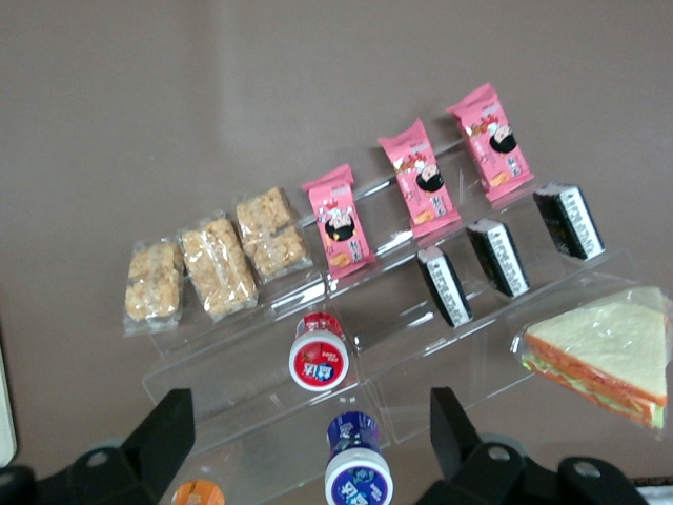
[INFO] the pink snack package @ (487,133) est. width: 2.0 inches.
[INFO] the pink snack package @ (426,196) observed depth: 18.2 inches.
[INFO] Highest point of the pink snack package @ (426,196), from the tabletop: 2.6 inches.
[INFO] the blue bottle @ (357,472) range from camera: 12.7 inches.
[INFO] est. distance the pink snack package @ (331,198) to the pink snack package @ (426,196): 4.2 inches.
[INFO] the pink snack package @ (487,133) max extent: 4.8 inches.
